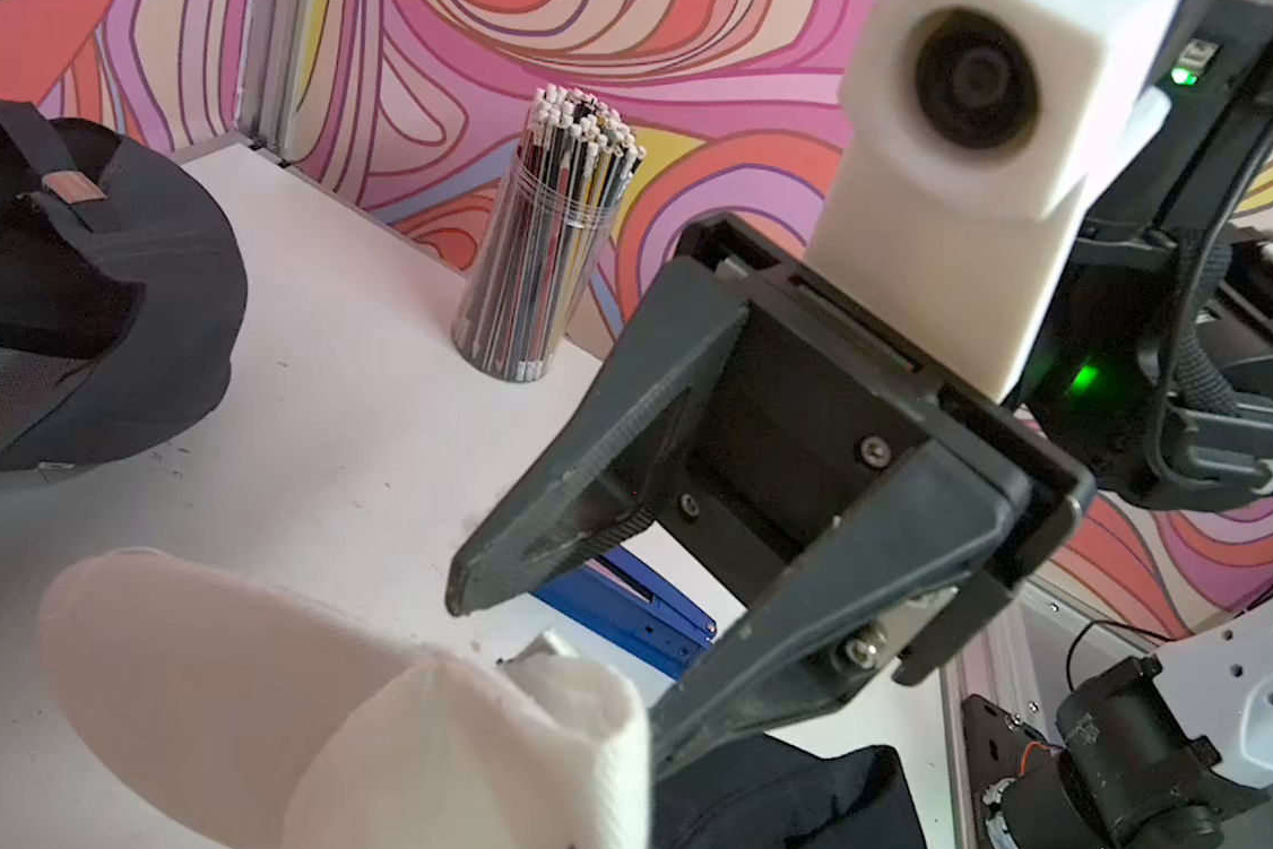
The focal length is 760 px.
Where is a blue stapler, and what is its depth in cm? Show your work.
Position in the image: (618, 598)
Opposite edges: (608, 640), (651, 569)
Size in the image = sqrt((651 - 608)**2 + (640 - 569)**2) = 83 px
Physical size ~ 4.9 cm
Distance from the camera = focal length * physical size / size in the image = 760 * 4.9 / 83 = 44.9 cm
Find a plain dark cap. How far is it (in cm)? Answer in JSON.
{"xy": [31, 339], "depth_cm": 41.7}
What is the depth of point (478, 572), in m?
0.141
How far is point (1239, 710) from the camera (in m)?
0.390
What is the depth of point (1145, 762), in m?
0.415
